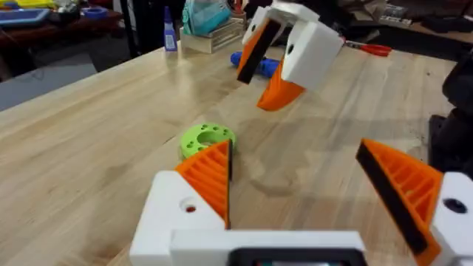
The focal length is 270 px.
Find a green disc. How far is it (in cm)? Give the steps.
Position in the image: (205, 134)
Edge pixels: (180, 144), (232, 131)
Size in the image = sqrt((232 - 180)^2 + (144 - 131)^2) = 54 px
True size: about 8.7 cm
Distance = focal length * true size / size in the image = 270 * 8.7 / 54 = 43.5 cm
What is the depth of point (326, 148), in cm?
45.0
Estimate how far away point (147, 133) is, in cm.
46.6
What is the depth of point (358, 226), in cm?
33.2
